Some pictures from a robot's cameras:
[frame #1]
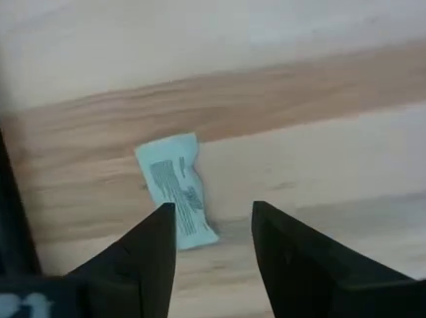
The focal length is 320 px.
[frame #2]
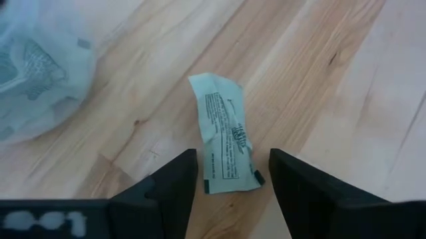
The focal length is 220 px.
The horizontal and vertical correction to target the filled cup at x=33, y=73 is 9cm to the left and 4cm up.
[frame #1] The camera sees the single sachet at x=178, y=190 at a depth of 17cm.
